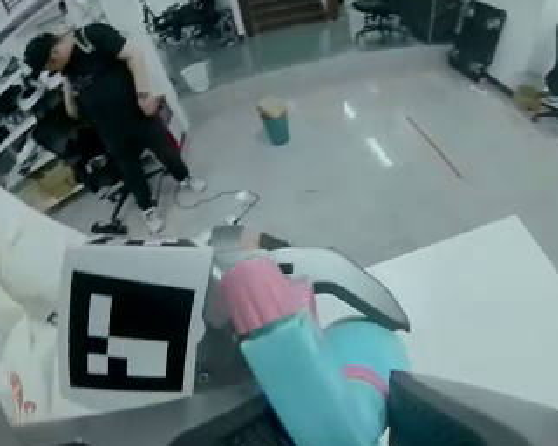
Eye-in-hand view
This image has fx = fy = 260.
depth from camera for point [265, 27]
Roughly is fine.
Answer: 14 feet
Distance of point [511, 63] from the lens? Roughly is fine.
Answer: 7 feet
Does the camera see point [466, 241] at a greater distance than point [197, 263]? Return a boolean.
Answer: True
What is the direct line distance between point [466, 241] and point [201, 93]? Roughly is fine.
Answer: 11 feet
